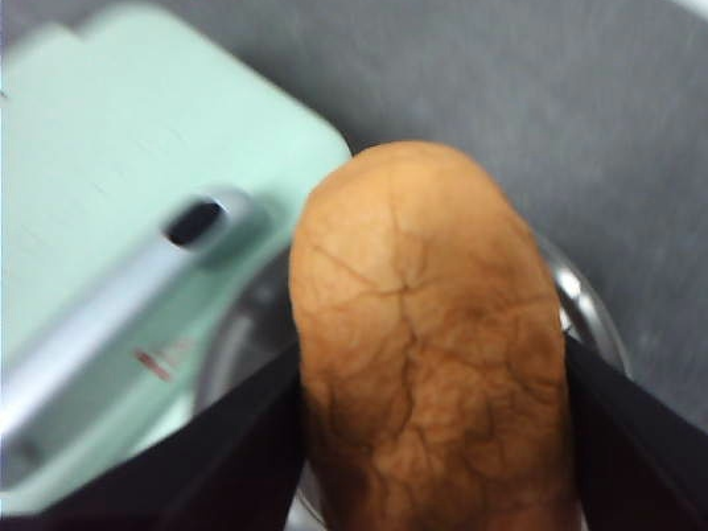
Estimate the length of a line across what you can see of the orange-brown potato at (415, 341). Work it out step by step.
Actual size ≈ 4.3 cm
Opposite edges: (302, 350), (558, 330)
Size in the image = √((558 − 302)² + (350 − 330)²) = 257 px
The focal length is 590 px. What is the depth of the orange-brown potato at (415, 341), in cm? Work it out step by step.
Depth = focal length × actual size / size in the image = 590 × 4.3 / 257 = 9.9 cm
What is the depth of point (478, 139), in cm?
42.1
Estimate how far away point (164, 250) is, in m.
0.23
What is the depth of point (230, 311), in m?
0.21
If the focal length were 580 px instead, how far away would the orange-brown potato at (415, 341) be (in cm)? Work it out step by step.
Depth = focal length × actual size / size in the image = 580 × 4.3 / 257 = 9.7 cm
